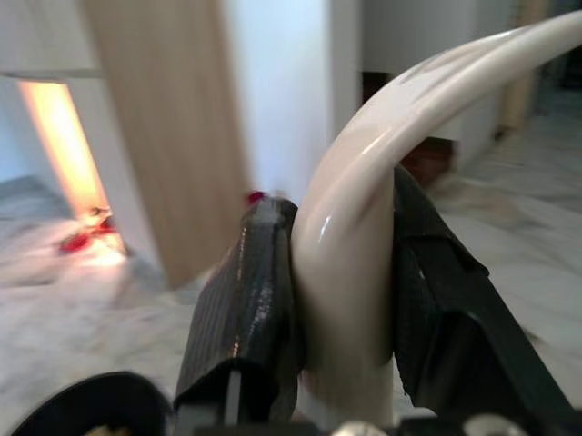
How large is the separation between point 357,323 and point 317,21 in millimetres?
1032

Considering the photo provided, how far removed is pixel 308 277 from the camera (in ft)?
0.216

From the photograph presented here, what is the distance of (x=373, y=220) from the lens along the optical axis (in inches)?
2.37

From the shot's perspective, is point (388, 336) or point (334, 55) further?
point (334, 55)

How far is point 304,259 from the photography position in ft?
0.214

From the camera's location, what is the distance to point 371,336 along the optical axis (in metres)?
0.069

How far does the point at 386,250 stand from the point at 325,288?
13 millimetres

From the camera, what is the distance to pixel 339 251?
61 millimetres

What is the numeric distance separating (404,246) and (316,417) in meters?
0.046

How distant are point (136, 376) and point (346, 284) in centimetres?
88.4

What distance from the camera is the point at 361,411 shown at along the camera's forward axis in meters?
0.078

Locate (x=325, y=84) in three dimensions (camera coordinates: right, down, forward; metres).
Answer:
(0.092, -0.353, 1.009)

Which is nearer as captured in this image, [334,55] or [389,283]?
[389,283]

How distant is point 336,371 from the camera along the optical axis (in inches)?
2.84

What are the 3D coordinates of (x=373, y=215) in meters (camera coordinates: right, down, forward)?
(0.013, 0.000, 0.060)

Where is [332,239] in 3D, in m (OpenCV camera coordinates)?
(0.007, 0.004, 0.061)

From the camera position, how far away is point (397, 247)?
0.064 meters

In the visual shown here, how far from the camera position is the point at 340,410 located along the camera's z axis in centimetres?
7.9

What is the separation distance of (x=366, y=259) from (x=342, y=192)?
0.012m

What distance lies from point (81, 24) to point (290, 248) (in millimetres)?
1122
